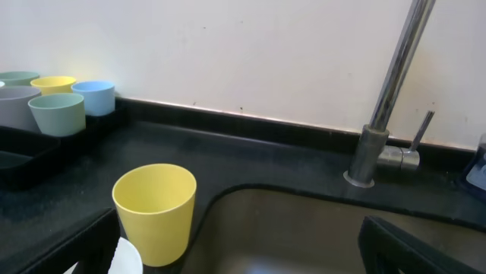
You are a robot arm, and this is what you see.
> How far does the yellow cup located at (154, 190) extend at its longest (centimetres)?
10.0 centimeters
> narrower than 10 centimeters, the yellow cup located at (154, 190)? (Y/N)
Y
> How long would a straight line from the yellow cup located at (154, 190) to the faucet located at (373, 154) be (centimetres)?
31.6 centimeters
